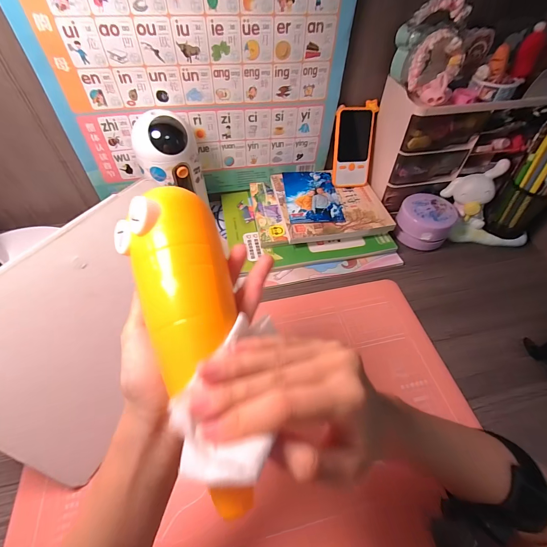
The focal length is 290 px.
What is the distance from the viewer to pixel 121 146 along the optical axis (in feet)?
1.430

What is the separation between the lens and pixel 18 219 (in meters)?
0.486

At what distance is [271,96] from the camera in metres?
0.419

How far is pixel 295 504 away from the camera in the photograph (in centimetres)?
26.9

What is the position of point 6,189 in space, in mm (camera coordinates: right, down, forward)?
(-411, -129, 453)

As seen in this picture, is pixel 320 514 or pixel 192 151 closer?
pixel 320 514

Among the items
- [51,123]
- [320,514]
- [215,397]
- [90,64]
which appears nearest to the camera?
[215,397]

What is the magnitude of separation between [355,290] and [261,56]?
336 mm

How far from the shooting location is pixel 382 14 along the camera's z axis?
0.379 meters

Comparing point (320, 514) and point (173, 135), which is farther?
point (173, 135)

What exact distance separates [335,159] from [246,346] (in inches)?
16.36

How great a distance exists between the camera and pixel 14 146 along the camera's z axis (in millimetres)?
412

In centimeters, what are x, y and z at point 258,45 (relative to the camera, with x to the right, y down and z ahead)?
(-1.9, -28.7, 37.0)

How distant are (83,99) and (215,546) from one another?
514mm

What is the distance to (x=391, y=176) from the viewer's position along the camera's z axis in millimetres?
466

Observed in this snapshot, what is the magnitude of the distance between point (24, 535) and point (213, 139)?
0.497 meters

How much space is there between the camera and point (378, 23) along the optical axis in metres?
0.387

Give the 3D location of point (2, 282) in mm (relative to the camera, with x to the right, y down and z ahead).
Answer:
(-230, 7, 250)

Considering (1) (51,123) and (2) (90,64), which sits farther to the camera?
(1) (51,123)

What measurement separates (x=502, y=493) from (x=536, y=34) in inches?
20.76

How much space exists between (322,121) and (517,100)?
26.1 cm

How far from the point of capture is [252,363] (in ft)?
0.507

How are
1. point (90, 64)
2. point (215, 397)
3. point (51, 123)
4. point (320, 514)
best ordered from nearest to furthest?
point (215, 397), point (320, 514), point (90, 64), point (51, 123)
